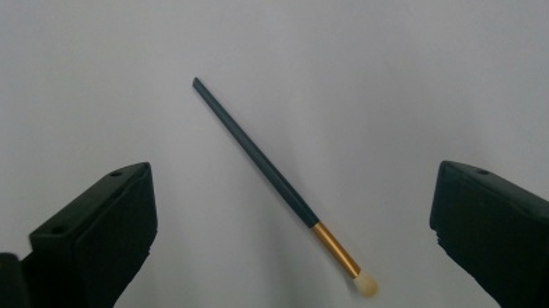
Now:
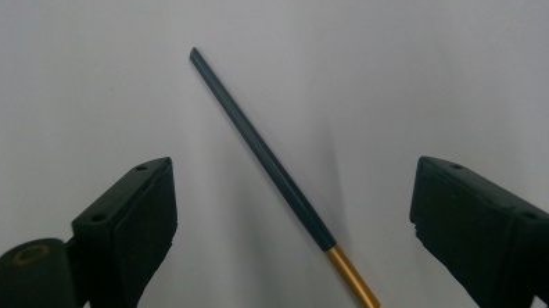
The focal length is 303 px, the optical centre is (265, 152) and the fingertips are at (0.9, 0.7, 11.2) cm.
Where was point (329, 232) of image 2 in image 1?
[313, 212]
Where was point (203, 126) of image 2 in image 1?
[206, 138]
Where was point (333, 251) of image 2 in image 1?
[317, 227]
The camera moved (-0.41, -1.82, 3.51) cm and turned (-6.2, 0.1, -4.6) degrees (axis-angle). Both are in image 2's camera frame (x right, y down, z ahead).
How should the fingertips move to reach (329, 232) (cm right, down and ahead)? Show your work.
In image 1: (313, 212)
Lens distortion: small
Without the rotation = (313, 212) rotated by (6.2, -0.1, 4.6) degrees = (308, 182)
Disparity in y = 182 − 232 = -50 px
Pixels from centre = 182 − 152 = 30 px
Depth = (focal length × move down − pixels from centre × move ahead) / disparity = (303 × (-1.82) − 30 × 3.51) / (-50) = (-551.46 − 105.3) / (-50) = -656.76 / (-50) = 13.1 cm
Right of the camera = (x − centre x) × depth / focal length = (329 − 265) × 13.1 / 303 = 2.8 cm
Down from the camera = (y − centre y) × depth / focal length = (232 − 152) × 13.1 / 303 = 3.5 cm
Offset = (right, down, depth) − fingertips = (2.8, 3.5, 13.1) − (0.9, 0.7, 11.2) = (1.9, 2.8, 1.9) cm
Between the fingers? no
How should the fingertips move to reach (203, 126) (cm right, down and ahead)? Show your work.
In image 1: (206, 138)
Lens distortion: small
Without the rotation = (206, 138) rotated by (6.2, -0.1, 4.6) degrees = (207, 100)
Disparity in y = 100 − 126 = -26 px
Pixels from centre = 100 − 152 = -52 px
Depth = (focal length × move down − pixels from centre × move ahead) / disparity = (303 × (-1.82) − (-52) × 3.51) / (-26) = (-551.46 − (-182.52)) / (-26) = -368.94 / (-26) = 14.2 cm
Right of the camera = (x − centre x) × depth / focal length = (203 − 265) × 14.2 / 303 = -2.9 cm
Down from the camera = (y − centre y) × depth / focal length = (126 − 152) × 14.2 / 303 = -1.2 cm
Offset = (right, down, depth) − fingertips = (-2.9, -1.2, 14.2) − (0.9, 0.7, 11.2) = (-3.8, -1.9, 3.0) cm
Between the fingers? no
